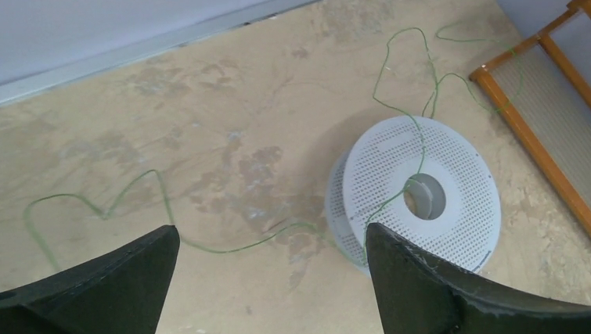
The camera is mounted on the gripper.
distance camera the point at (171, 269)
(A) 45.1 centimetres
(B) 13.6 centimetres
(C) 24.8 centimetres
(B) 13.6 centimetres
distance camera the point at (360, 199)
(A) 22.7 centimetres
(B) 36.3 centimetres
(B) 36.3 centimetres
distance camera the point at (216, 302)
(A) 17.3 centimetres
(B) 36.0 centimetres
(B) 36.0 centimetres
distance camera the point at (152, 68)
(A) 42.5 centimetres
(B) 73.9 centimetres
(A) 42.5 centimetres
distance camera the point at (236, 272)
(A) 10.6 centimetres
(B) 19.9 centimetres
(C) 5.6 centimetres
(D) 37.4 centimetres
(D) 37.4 centimetres
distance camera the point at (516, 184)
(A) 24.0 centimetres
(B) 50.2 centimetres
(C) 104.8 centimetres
(B) 50.2 centimetres
